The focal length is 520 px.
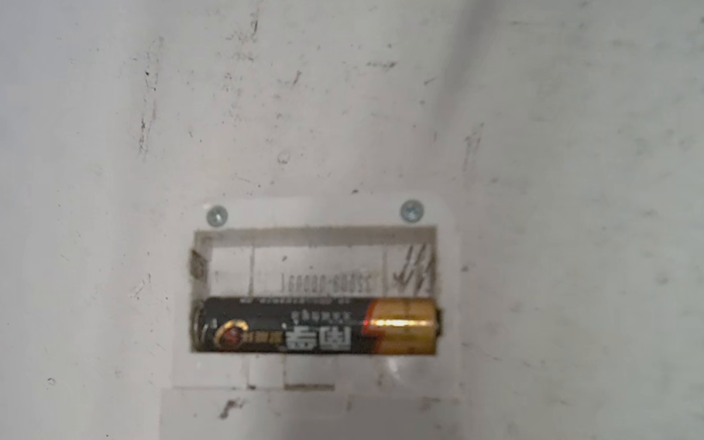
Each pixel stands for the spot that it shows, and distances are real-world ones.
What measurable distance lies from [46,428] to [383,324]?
250 millimetres

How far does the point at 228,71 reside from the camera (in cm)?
17.3

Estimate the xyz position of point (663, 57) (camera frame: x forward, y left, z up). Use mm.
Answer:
(102, -50, 23)

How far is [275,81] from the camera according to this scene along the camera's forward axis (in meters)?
0.159

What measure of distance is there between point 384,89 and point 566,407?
0.077 meters

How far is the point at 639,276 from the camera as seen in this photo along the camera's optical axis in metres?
0.098

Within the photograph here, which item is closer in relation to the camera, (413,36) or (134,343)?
(413,36)

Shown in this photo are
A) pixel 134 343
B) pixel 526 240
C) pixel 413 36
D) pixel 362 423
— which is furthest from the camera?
pixel 134 343

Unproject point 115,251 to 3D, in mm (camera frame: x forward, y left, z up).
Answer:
(214, 101, -13)

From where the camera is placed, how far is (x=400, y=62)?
0.436 ft

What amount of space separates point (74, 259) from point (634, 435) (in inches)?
9.25

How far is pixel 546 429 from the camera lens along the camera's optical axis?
4.03 inches

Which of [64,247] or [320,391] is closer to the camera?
[320,391]

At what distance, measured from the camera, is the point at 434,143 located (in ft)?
0.409

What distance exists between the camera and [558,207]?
0.107 metres

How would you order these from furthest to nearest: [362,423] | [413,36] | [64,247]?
[64,247]
[413,36]
[362,423]

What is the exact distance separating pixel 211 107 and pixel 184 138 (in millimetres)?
18

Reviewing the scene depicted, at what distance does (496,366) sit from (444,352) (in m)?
0.015

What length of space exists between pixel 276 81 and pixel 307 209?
62mm

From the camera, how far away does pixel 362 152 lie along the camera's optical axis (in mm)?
137

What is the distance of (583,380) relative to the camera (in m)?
0.100

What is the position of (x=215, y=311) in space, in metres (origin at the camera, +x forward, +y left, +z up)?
(0.101, 0.027, -0.017)

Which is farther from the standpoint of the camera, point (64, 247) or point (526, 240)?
point (64, 247)
